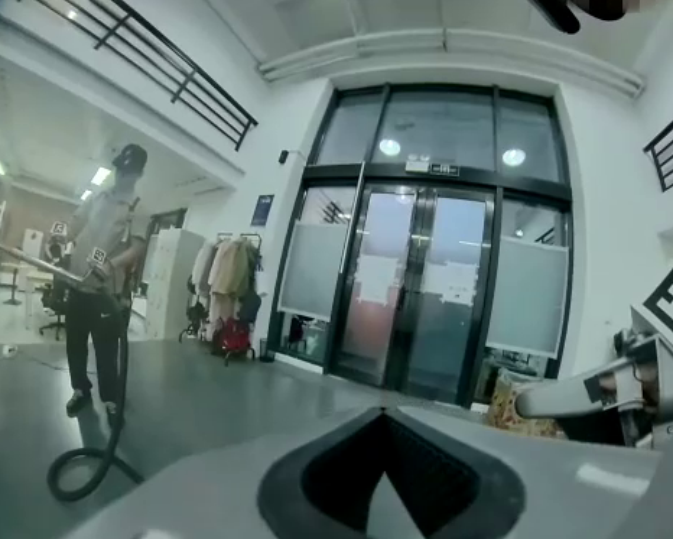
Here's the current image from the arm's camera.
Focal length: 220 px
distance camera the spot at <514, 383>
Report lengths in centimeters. 120.6 centimeters
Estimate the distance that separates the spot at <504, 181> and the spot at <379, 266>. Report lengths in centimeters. 170.4 centimeters
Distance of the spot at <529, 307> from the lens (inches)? 63.6 inches
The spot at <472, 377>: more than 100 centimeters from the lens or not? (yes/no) Yes
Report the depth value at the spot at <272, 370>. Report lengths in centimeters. 222.1 centimeters
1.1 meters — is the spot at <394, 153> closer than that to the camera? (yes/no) No
